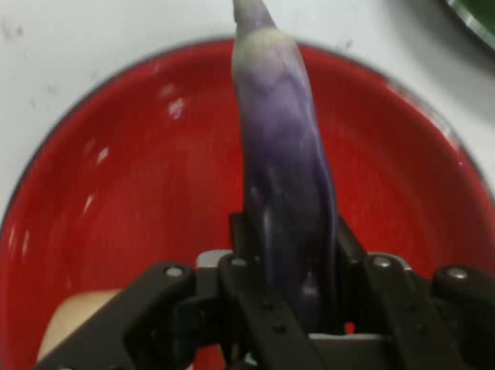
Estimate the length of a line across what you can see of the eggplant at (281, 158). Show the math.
Physical span ~ 2.2 cm
Edge pixels: (245, 162), (325, 155)
Span in pixels = sqrt((325 - 245)**2 + (162 - 155)**2) = 80 px
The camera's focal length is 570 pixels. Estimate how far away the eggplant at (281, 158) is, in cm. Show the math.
Depth = focal length * physical span / span in pixels = 570 * 2.2 / 80 = 15.7 cm
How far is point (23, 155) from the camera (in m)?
0.33
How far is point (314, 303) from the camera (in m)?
0.15
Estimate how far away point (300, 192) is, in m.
0.15
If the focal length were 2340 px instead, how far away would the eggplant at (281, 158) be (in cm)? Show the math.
Depth = focal length * physical span / span in pixels = 2340 * 2.2 / 80 = 64.3 cm
